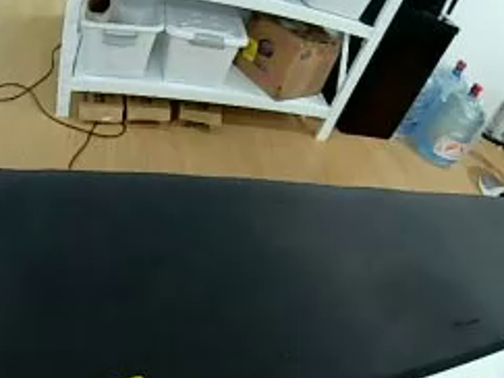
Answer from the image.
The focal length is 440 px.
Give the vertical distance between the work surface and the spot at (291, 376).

about 0.000 meters

